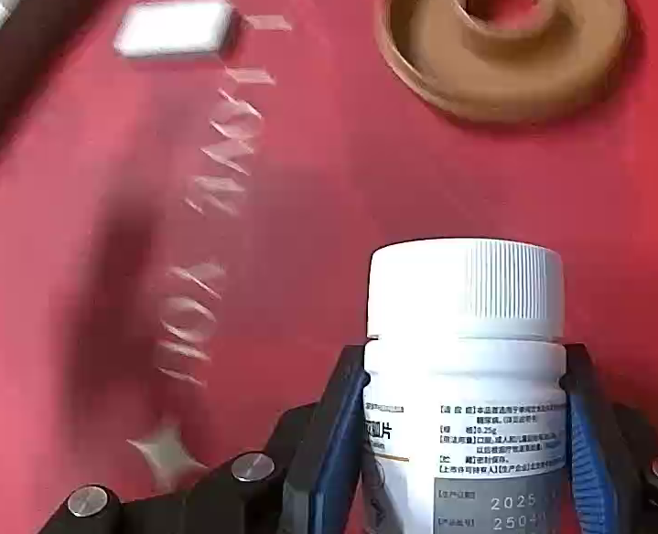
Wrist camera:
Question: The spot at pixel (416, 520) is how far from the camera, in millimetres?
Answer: About 89 mm.

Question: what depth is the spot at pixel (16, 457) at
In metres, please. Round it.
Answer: About 0.20 m.

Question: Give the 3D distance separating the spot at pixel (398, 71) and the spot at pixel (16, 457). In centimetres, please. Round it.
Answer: About 21 cm.

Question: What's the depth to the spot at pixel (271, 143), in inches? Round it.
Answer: About 8 in.

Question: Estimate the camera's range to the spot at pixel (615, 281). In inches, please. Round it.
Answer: About 6 in.

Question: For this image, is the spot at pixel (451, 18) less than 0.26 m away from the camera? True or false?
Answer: True.

